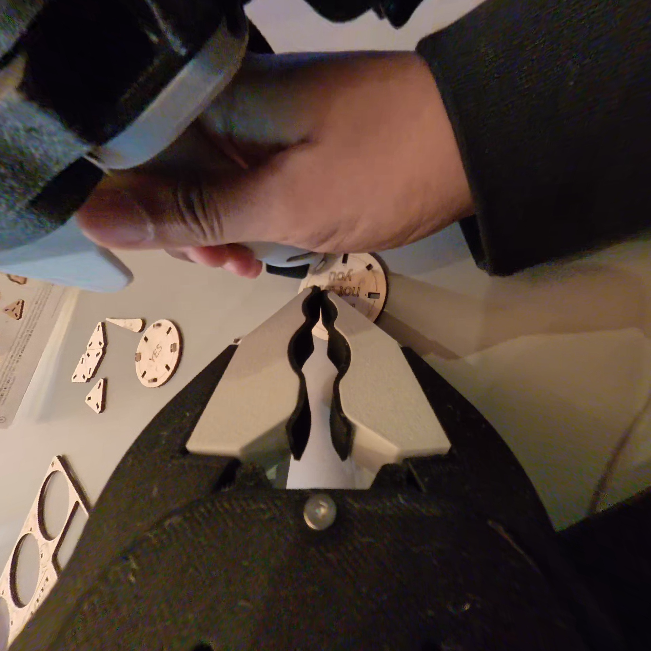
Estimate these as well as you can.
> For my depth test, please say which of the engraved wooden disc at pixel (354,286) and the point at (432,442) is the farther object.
The engraved wooden disc at pixel (354,286).
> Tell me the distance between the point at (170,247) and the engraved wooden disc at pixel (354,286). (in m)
Approximately 0.091 meters.
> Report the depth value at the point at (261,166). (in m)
Approximately 0.074 meters.
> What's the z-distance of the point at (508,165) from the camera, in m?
Approximately 0.065 meters.
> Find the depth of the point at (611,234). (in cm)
Approximately 7.7 centimeters.
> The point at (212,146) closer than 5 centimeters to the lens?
Nope.
